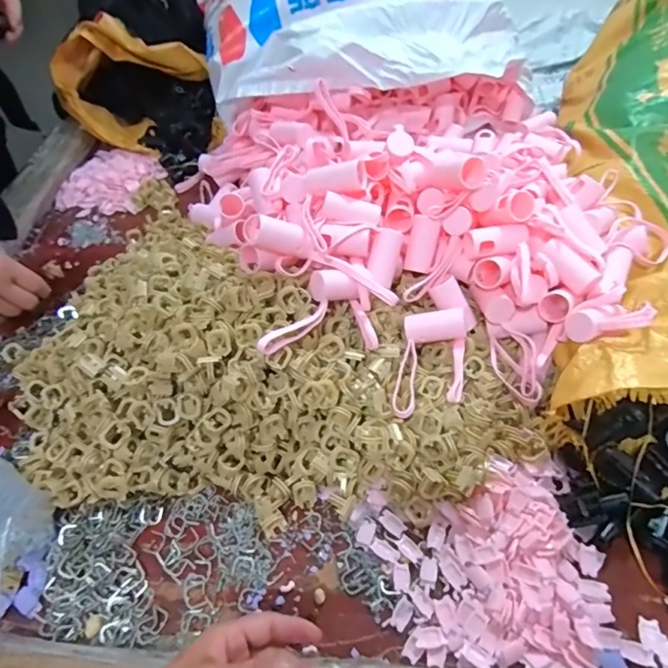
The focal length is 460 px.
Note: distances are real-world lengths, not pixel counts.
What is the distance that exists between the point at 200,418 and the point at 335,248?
22.0 centimetres

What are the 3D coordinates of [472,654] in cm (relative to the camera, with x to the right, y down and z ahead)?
(10.5, 24.4, 34.5)

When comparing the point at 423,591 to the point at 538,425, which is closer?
the point at 423,591

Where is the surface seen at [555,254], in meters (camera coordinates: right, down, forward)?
(0.229, -0.082, 0.486)

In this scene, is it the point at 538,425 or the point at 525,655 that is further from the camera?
the point at 538,425

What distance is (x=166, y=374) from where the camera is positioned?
43.3cm

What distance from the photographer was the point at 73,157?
2.606 ft

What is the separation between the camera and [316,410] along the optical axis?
0.44 metres

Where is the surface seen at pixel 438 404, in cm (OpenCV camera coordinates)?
(10.2, 6.9, 45.3)

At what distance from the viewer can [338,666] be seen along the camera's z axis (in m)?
0.34

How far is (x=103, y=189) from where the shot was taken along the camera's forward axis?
745 mm

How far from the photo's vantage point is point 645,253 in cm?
52.4

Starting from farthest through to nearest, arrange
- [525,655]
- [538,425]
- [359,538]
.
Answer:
[538,425], [359,538], [525,655]

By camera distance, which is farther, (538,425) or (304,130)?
(304,130)

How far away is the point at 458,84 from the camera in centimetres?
76.9

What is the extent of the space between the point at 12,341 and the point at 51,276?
0.391 ft

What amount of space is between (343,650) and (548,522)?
0.20 meters

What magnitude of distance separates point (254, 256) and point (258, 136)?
27.2cm

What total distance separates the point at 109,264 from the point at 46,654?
0.45 metres

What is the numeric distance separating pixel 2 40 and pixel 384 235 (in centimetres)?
51.9

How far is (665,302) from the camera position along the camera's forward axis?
0.46 meters

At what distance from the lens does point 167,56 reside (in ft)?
2.64

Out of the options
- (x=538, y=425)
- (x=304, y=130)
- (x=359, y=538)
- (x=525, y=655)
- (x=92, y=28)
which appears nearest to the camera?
(x=525, y=655)
